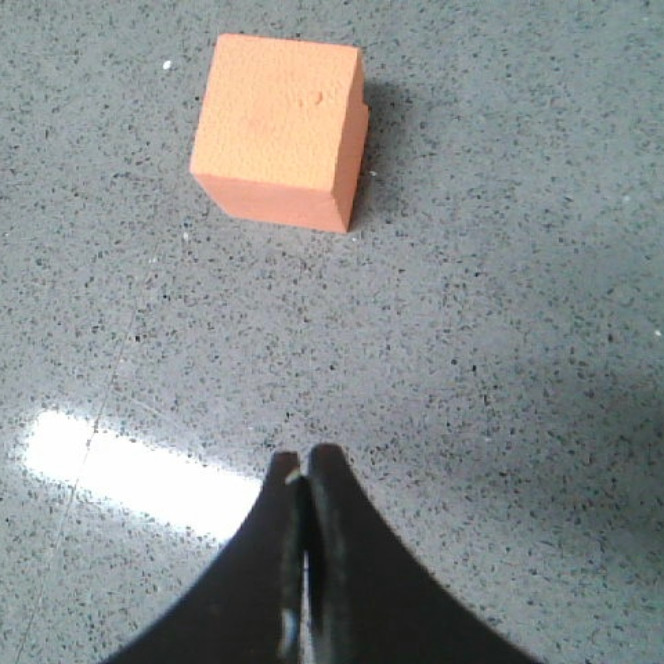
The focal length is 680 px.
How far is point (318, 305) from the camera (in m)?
0.321
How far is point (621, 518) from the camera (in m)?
0.288
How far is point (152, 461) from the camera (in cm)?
32.2
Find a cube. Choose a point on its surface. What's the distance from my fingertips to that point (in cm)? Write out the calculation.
Where the fingertips would meet: at (321, 502), depth ≈ 11.7 cm
Cube: at (285, 114), depth ≈ 27.2 cm
Ahead = object depth - fingertip depth = 27.2 - 11.7 = 15.5 cm
Right of the fingertips ≈ -1.0 cm
Down from the fingertips ≈ -11.2 cm
Straight-line distance = sqrt(ahead^2 + right^2 + down^2) = sqrt(15.5^2 + (-1.0)^2 + (-11.2)^2) = 19.1 cm
